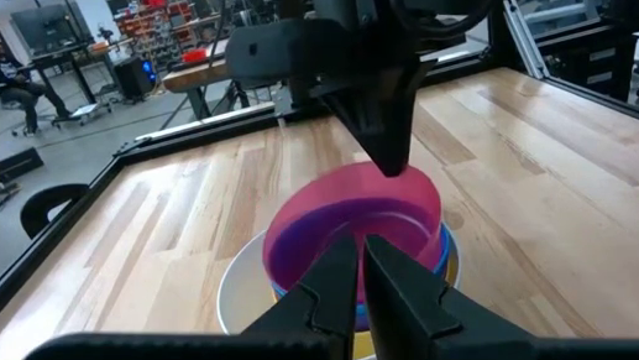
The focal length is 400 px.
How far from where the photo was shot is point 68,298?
440mm

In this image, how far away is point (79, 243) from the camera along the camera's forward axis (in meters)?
0.57

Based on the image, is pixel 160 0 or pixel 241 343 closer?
pixel 241 343

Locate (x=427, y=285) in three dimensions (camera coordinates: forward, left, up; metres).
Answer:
(0.073, -0.020, -0.020)

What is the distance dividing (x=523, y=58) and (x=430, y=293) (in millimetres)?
714

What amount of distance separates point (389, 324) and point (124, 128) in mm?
3870

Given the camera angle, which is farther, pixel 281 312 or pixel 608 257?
pixel 608 257

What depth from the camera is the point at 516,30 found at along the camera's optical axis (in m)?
0.68

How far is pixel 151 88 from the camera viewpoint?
12.961 ft

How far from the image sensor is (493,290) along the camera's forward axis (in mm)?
286

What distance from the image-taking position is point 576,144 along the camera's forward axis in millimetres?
435

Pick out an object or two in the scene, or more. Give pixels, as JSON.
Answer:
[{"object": "red-pink bowl", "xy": [356, 204]}]

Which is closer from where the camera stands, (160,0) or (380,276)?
(380,276)

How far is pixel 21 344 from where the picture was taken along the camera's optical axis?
1.261 ft

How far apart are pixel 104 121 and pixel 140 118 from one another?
22.55 inches

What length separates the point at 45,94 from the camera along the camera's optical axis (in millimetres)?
3880

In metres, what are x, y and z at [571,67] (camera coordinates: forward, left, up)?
(0.790, -0.503, 0.224)

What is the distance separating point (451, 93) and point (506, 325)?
69.4 centimetres
